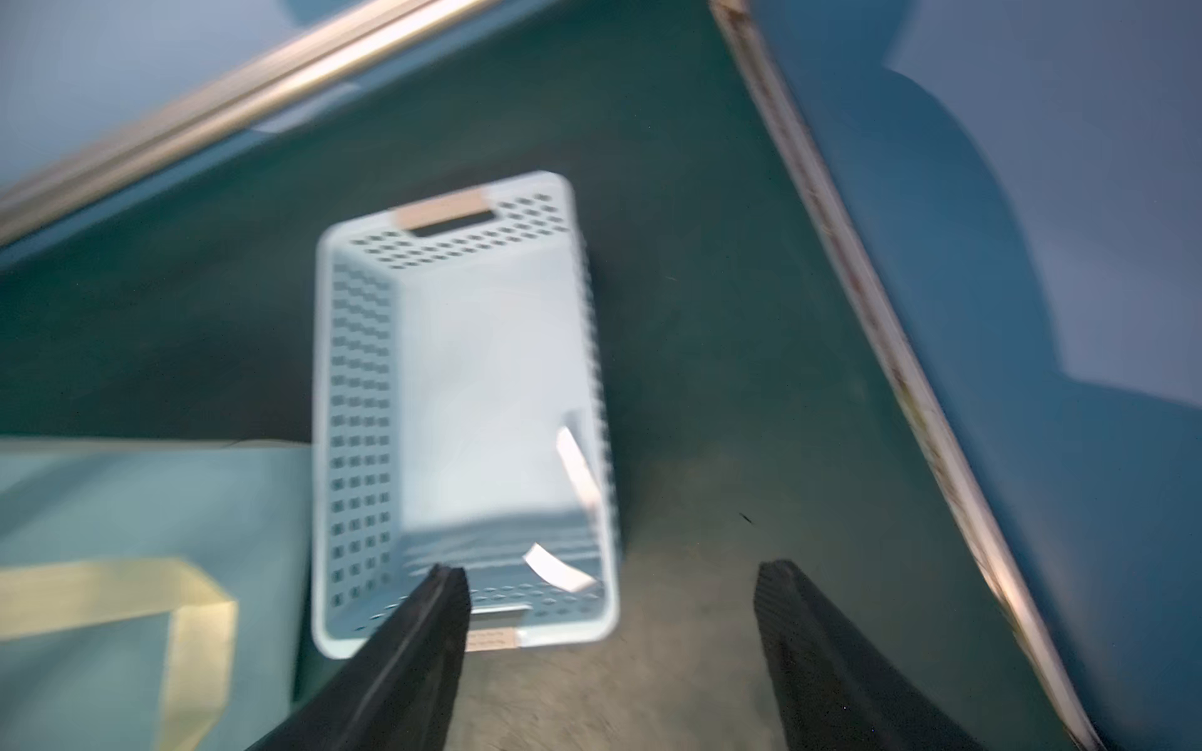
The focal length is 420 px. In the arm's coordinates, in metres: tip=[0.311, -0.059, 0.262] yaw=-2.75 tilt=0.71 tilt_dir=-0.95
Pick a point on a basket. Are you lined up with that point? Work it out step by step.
Basket: pixel (355, 390)
Going straight down, the gripper lands at: (661, 501)
Gap right in the image ≈ -0.257 m
Gap up in the image ≈ 0.081 m
Image right, in the arm's axes = (cos(yaw), sin(yaw)) = (cos(-2.75), sin(-2.75)) = (-0.924, -0.382)
Image up, in the arm's axes = (-sin(yaw), cos(yaw)) = (0.382, -0.924)
Move = gap right × image right + gap up × image up = -0.257 × (-0.924, -0.382) + 0.081 × (0.382, -0.924) = (0.268, 0.023) m
Goal = tip + move = (0.311, -0.059) + (0.268, 0.023) = (0.579, -0.036) m
Length of the move = √(0.268² + 0.023²) = 0.269 m
Lined up (within 0.02 m)? 0.269 ≥ 0.02, so no
